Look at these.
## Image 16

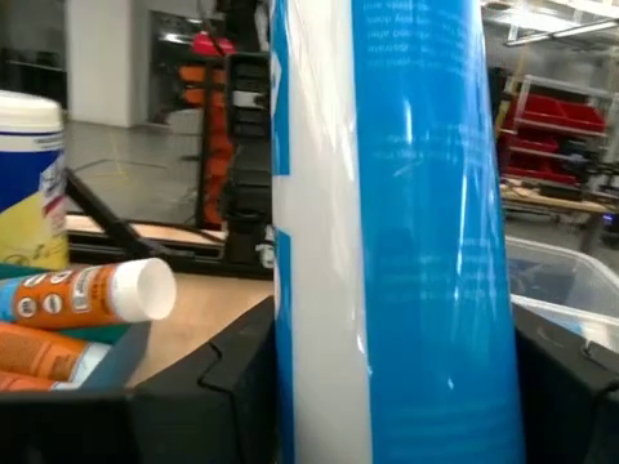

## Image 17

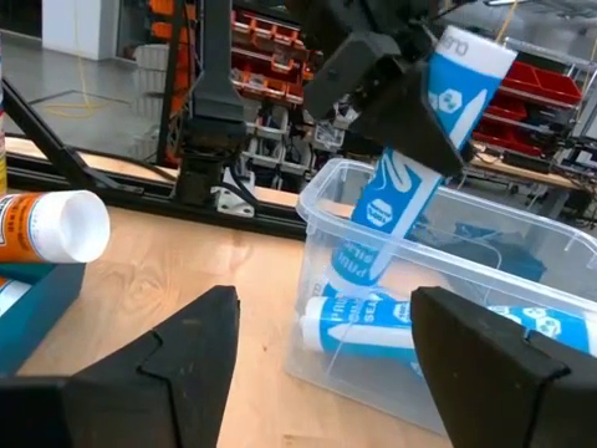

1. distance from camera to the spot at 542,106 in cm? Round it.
Roughly 404 cm
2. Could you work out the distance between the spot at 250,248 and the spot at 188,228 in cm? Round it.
Roughly 9 cm
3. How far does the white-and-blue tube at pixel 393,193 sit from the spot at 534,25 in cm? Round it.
Roughly 541 cm
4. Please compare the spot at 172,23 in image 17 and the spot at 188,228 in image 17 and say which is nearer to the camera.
The spot at 188,228 in image 17
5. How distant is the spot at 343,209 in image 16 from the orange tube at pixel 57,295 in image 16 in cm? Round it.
Roughly 34 cm
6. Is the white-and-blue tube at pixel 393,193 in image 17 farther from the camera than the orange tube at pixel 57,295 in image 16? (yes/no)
No
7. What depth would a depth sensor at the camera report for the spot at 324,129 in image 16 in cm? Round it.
Roughly 7 cm
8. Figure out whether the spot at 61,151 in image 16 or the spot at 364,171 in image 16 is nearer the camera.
The spot at 364,171 in image 16
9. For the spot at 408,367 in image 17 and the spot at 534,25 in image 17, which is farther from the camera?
The spot at 534,25 in image 17
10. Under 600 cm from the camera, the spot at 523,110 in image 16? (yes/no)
Yes
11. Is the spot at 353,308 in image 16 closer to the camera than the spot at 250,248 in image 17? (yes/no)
Yes
